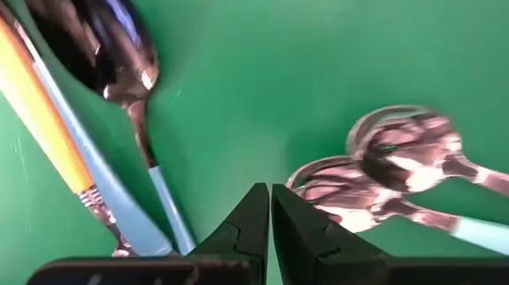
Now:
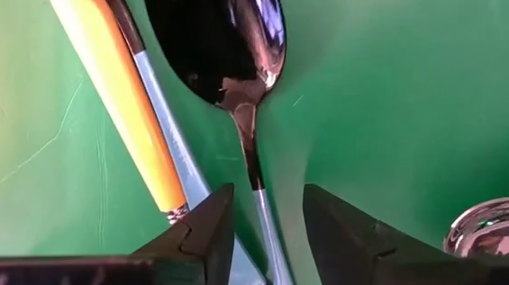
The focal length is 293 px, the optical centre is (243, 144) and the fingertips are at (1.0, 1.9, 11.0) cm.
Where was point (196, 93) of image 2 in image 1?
[95, 91]
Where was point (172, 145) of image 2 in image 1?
[76, 138]
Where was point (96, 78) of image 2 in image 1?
[3, 85]
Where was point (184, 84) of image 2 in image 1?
[83, 84]
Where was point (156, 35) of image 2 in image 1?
[47, 43]
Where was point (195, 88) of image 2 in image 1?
[93, 88]
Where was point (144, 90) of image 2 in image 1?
[47, 95]
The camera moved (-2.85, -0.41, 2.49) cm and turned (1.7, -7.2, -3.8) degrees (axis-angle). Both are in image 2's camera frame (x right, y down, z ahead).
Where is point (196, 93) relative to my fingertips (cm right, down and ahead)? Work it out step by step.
Match in image 1: (95, 91)
Lens distortion: small
With the camera's turn undone = (95, 91) rotated by (-1.7, 7.2, 3.8) degrees = (143, 94)
Parallax in x = 143 - 196 = -53 px
Pixels from centre = 143 - 243 = -100 px
Depth = (focal length * move right - pixels from centre * move ahead) / parallax = (293 * (-2.85) - (-100) * 2.49) / (-53) = (-835.05 - (-249)) / (-53) = -586.05 / (-53) = 11.1 cm
Right of the camera = (x - centre x) * depth / focal length = (196 - 243) * 11.1 / 293 = -1.8 cm
Down from the camera = (y - centre y) * depth / focal length = (93 - 144) * 11.1 / 293 = -1.9 cm
Offset = (right, down, depth) - fingertips = (-1.8, -1.9, 11.1) - (1.0, 1.9, 11.0) = (-2.8, -3.8, 0.1) cm
Would closing now pinch that exact spot? no
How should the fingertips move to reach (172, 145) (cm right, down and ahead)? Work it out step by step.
Match in image 1: (76, 138)
Lens distortion: small
With the camera's turn undone = (76, 138) rotated by (-1.7, 7.2, 3.8) degrees = (122, 138)
Parallax in x = 122 - 172 = -50 px
Pixels from centre = 122 - 243 = -121 px
Depth = (focal length * move right - pixels from centre * move ahead) / parallax = (293 * (-2.85) - (-121) * 2.49) / (-50) = (-835.05 - (-301.29)) / (-50) = -533.76 / (-50) = 10.7 cm
Right of the camera = (x - centre x) * depth / focal length = (172 - 243) * 10.7 / 293 = -2.6 cm
Down from the camera = (y - centre y) * depth / focal length = (145 - 144) * 10.7 / 293 = 0.0 cm
Offset = (right, down, depth) - fingertips = (-2.6, 0.0, 10.7) - (1.0, 1.9, 11.0) = (-3.6, -1.9, -0.3) cm
Would closing now pinch that exact spot? no
